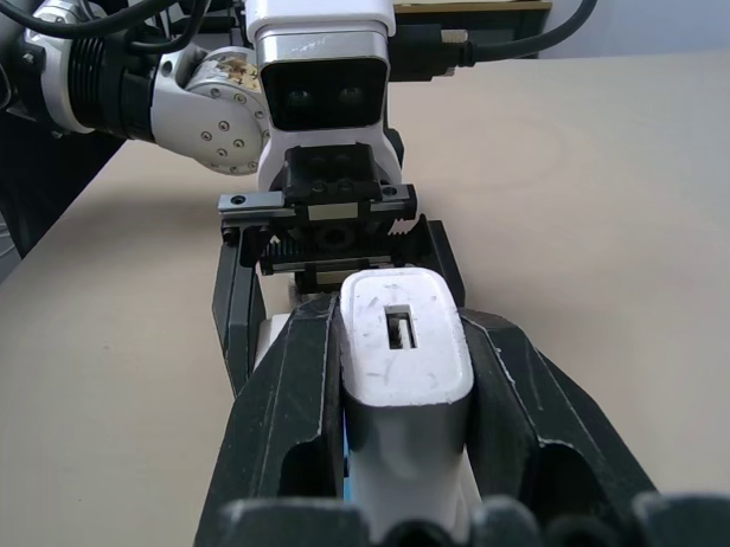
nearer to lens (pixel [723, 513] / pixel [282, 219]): pixel [723, 513]
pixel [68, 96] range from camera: 24.3 centimetres
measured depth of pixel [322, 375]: 6.7 centimetres
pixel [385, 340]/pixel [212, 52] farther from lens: pixel [212, 52]
